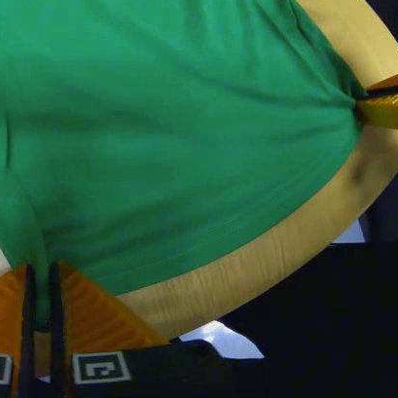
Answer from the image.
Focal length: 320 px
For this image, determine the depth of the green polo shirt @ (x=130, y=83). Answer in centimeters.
About 15.8 centimeters.

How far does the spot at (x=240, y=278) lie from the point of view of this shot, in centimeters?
About 18.4 centimeters.

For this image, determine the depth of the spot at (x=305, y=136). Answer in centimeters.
About 22.0 centimeters.

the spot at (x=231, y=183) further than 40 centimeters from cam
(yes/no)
No.

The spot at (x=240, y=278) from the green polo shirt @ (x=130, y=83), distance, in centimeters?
About 14.3 centimeters.

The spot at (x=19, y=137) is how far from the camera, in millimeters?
About 127 millimeters.

